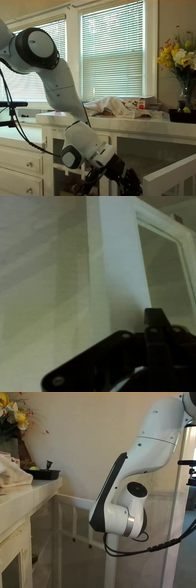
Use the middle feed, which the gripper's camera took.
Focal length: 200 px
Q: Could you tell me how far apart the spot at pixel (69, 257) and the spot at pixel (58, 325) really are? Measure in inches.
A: 7.8 inches
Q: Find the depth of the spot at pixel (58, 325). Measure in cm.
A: 50.9 centimeters
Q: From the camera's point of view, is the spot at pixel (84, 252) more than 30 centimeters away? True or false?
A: true
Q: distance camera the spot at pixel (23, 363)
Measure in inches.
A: 18.7 inches
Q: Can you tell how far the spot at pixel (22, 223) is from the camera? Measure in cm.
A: 62.3 centimeters
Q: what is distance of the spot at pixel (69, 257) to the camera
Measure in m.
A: 0.582 meters
